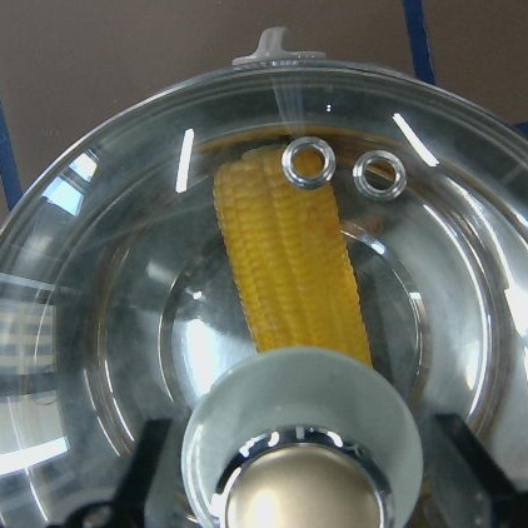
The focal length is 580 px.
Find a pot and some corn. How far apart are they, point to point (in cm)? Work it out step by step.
Pot: pixel (83, 258), depth ≈ 22.1 cm
Corn: pixel (285, 245), depth ≈ 23.3 cm
Offset across the image ≈ 7.8 cm
Depth offset = 23.3 − 22.1 = 1.2 cm
Total distance = √(offset across the image² + depth offset²) = √(7.8² + 1.2²) = 7.9 cm
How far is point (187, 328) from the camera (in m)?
0.287
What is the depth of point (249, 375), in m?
0.164
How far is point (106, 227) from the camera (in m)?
0.220
